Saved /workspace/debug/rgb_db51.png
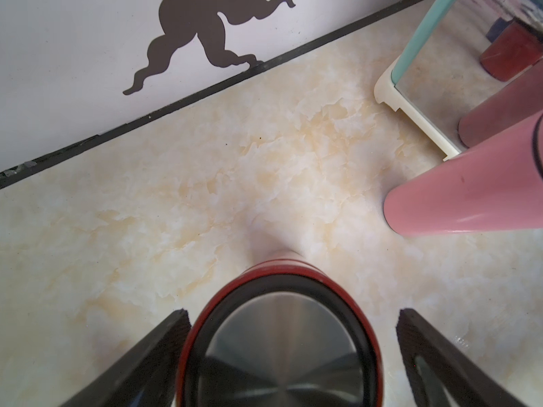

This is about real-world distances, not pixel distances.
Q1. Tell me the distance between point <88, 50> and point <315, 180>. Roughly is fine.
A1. Approx. 11 in

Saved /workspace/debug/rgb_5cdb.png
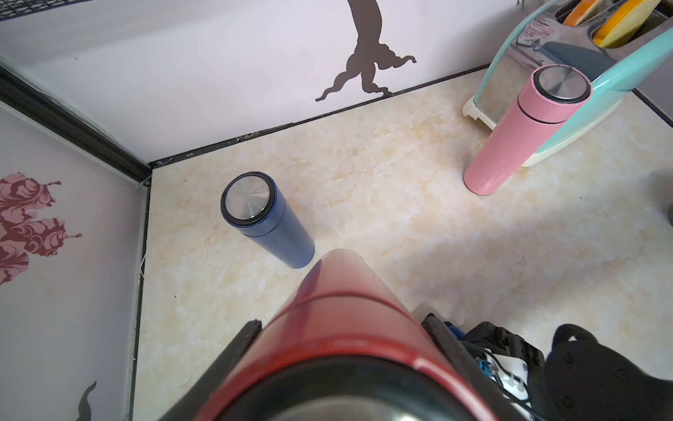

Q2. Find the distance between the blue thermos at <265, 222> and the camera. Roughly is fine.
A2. Approx. 10 in

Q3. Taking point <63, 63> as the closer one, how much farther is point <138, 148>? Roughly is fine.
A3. Approx. 7 in

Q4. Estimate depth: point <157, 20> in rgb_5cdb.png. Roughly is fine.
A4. Approx. 14 in

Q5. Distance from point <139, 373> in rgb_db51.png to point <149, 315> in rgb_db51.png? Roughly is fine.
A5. Approx. 10 in

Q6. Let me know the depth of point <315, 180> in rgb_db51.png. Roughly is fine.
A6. Approx. 12 in

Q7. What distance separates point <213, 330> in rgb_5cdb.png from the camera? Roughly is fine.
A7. Approx. 16 in

